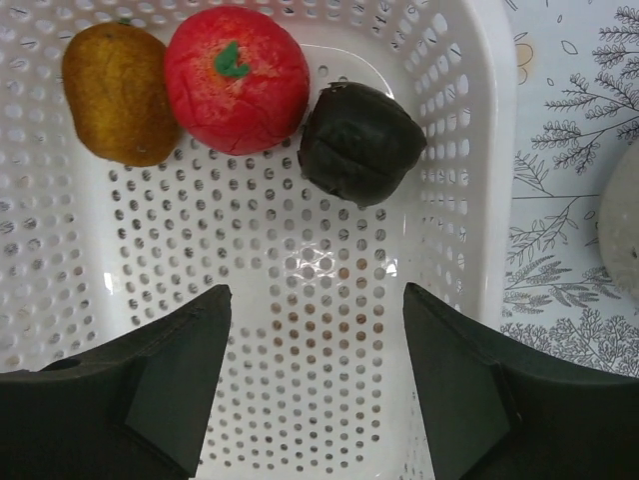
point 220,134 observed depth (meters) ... 0.164
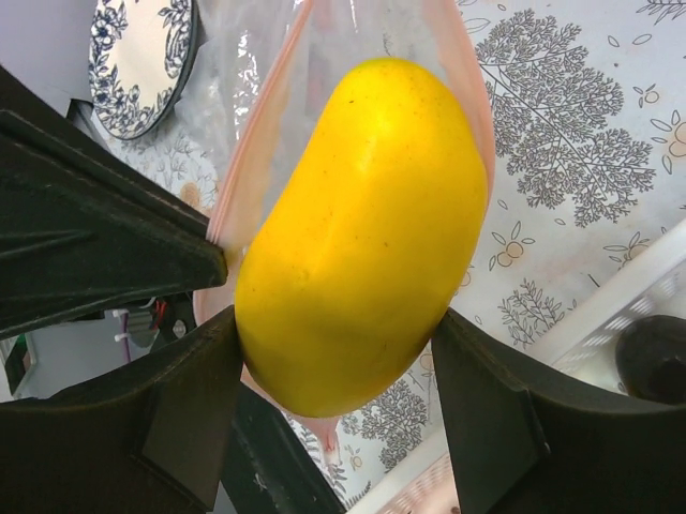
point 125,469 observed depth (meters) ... 0.066
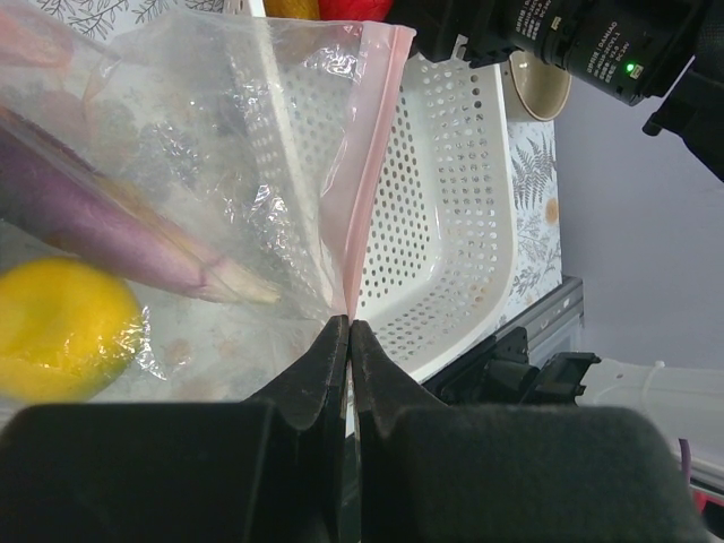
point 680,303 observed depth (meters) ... 0.659
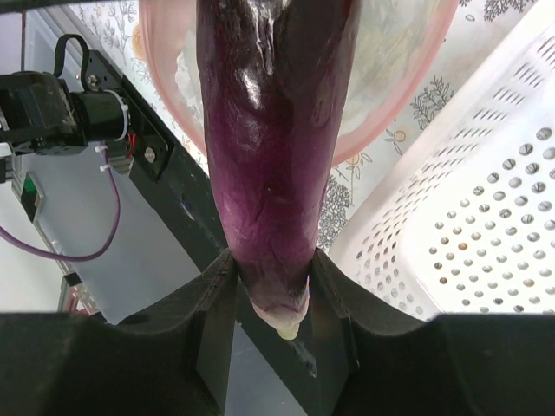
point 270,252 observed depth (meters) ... 0.120
